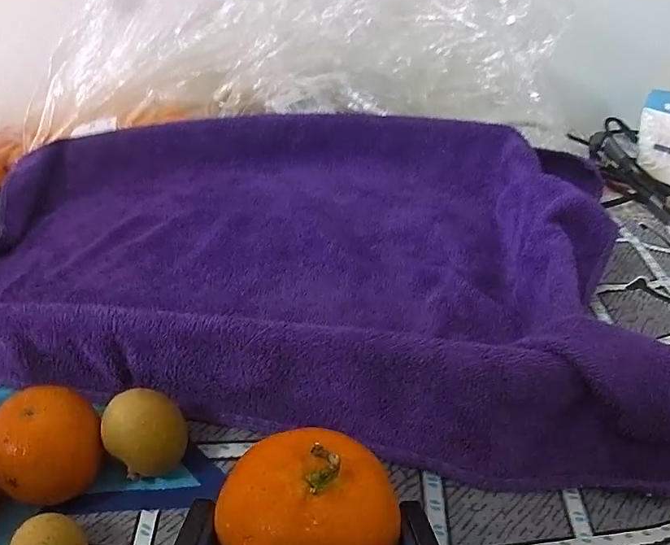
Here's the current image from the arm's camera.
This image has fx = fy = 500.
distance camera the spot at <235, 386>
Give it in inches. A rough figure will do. 6 in.
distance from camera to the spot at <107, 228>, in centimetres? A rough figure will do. 27 cm.
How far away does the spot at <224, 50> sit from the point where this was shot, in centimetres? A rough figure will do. 39 cm.
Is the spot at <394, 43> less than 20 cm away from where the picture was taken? No.
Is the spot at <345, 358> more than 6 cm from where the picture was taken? Yes.
